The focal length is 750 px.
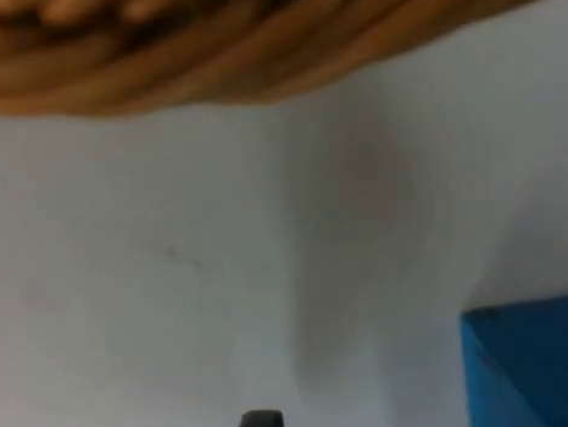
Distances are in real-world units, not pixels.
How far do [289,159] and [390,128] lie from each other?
1.9cm

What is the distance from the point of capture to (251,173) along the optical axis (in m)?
0.136

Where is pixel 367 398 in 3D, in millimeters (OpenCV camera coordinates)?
(16, 36, 143)

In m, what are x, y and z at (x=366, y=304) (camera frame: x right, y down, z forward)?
(0.016, 0.017, 0.140)

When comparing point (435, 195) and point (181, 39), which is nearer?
point (181, 39)

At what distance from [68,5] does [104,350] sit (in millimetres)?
89

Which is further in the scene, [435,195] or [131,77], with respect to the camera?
[435,195]

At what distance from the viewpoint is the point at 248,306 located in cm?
14.0

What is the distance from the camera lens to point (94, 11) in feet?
0.216

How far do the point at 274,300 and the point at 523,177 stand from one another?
0.051 metres

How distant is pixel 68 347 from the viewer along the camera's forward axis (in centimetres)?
14.1

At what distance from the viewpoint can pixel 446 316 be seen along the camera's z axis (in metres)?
0.141

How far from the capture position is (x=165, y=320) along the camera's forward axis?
0.140 metres

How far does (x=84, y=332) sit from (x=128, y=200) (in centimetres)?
2.7

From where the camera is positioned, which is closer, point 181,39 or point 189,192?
point 181,39

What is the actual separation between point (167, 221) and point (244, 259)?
16mm

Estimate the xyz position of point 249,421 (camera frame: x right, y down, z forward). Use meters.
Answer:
(-0.005, 0.031, 0.109)

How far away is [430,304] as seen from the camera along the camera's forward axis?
14.1cm

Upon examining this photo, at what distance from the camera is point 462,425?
14.4cm

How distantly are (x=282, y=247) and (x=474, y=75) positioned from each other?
0.152ft

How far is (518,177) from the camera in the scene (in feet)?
0.449
